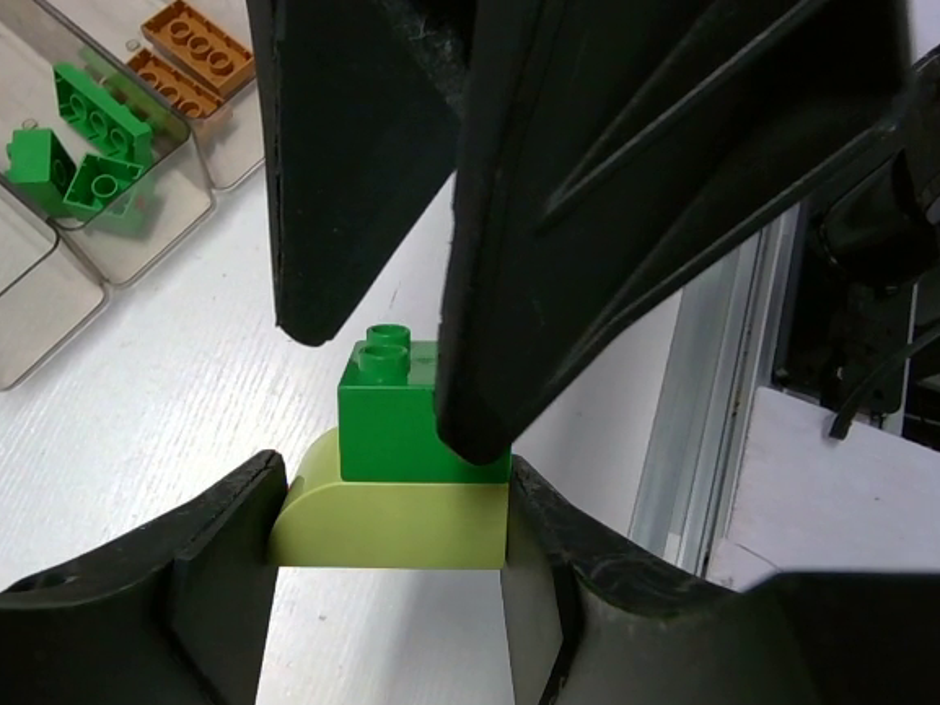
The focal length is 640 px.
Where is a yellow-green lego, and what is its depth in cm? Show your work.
Location: (336, 521)
Edge pixels: (287, 497), (507, 503)
Size in pixels = √((507 − 287)² + (503 − 497)²) = 220 px
Actual size ≈ 4.2 cm
Depth = focal length × actual size / size in pixels = 640 × 4.2 / 220 = 12.2 cm
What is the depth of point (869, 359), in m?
0.355
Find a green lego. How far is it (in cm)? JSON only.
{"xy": [390, 443], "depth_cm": 11.7}
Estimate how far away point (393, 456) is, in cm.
11.8
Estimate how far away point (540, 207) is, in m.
0.078
